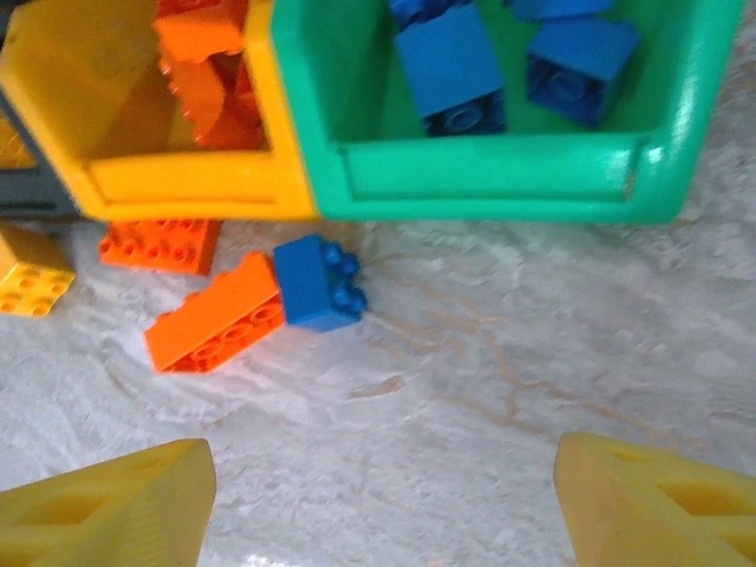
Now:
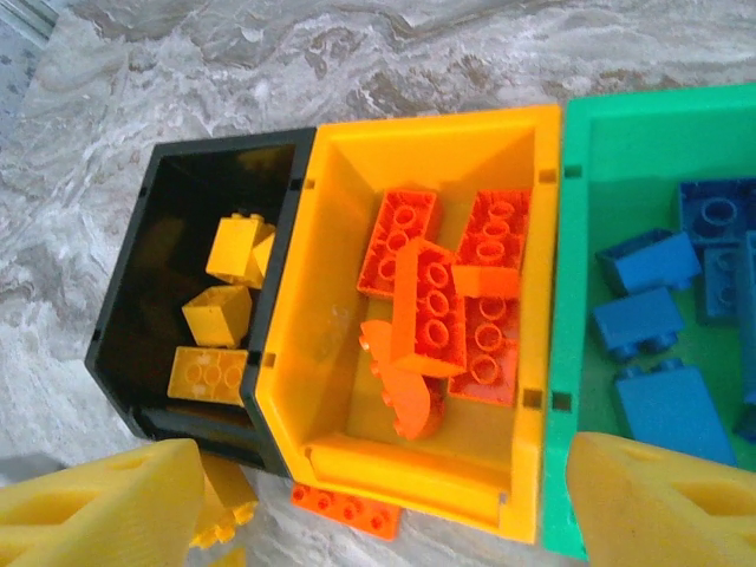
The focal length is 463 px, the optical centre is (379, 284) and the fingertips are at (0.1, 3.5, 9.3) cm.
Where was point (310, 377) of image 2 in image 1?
[86, 88]
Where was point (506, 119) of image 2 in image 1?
out of view
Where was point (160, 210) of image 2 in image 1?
out of view
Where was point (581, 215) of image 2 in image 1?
out of view
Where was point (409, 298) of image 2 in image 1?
out of view
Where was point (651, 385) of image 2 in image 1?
[426, 32]
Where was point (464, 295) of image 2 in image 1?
out of view
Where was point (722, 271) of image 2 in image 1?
out of view
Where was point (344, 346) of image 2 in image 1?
[145, 82]
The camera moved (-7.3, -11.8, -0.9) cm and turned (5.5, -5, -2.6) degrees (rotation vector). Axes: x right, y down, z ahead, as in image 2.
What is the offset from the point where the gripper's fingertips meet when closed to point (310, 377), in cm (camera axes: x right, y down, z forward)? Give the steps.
Match in image 1: (86, 88)
Lens distortion: small
Without the rotation = (86, 88) rotated by (-5.5, 5, 2.6) degrees = (156, 135)
Disparity in y = 135 - 377 = -242 px
Pixels from centre = 135 - 284 = -149 px
Depth = (focal length * move down - pixels from centre * move ahead) / disparity = (463 * (-11.8) - (-149) * (-0.9)) / (-242) = (-5463.4 - 134.1) / (-242) = -5597.5 / (-242) = 23.1 cm
Right of the camera = (x - centre x) * depth / focal length = (310 - 379) * 23.1 / 463 = -3.4 cm
Down from the camera = (y - centre y) * depth / focal length = (377 - 284) * 23.1 / 463 = 4.6 cm
From the fingertips = (right, down, depth) - fingertips = (-3.4, 4.6, 23.1) - (0.1, 3.5, 9.3) = (-3.5, 1.1, 13.8) cm
Between the fingers? no
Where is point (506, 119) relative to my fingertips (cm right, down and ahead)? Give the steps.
Match in image 1: out of view, so can't triangulate
Estimated depth ~ 20.0 cm
Right of the camera = (x - centre x) * depth / focal length = (506 - 379) * 20.0 / 463 = 5.5 cm
Down from the camera = (y - centre y) * depth / focal length = (119 - 284) * 20.0 / 463 = -7.1 cm
From the fingertips = (right, down, depth) - fingertips = (5.5, -7.1, 20.0) - (0.1, 3.5, 9.3) = (5.4, -10.6, 10.7) cm
Between the fingers? no
